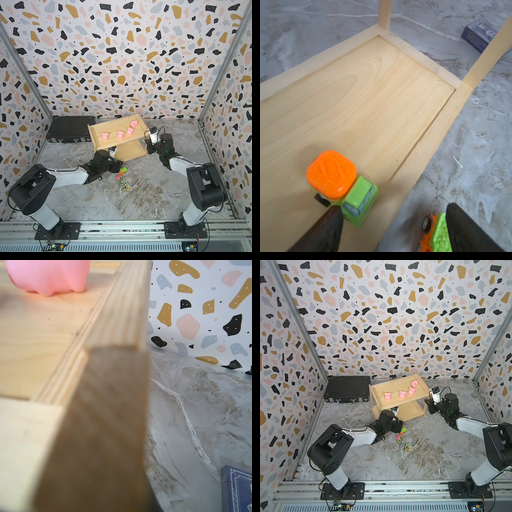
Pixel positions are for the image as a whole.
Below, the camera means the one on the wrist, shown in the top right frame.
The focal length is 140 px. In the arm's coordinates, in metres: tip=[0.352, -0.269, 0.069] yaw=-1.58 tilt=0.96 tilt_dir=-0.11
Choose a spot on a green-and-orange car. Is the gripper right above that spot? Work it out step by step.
Green-and-orange car: pixel (435, 233)
Going straight down, the gripper lands at: (388, 211)
Error right in the picture ≈ 0.039 m
Error up in the picture ≈ -0.016 m
Picture right, in the arm's axes = (cos(yaw), sin(yaw)) = (cos(-1.58), sin(-1.58)) = (-0.009, -1.000)
Picture up, in the arm's axes = (-sin(yaw), cos(yaw)) = (1.000, -0.009)
Move = error right × picture right + error up × picture up = 0.039 × (-0.009, -1.000) + (-0.016) × (1.000, -0.009) = (-0.016, -0.039) m
Target = tip + move = (0.352, -0.269) + (-0.016, -0.039) = (0.336, -0.308) m
Distance to move = √((-0.016)² + (-0.039)²) = 0.042 m
Lined up (within 0.02 m)? 0.042 ≥ 0.02, so no
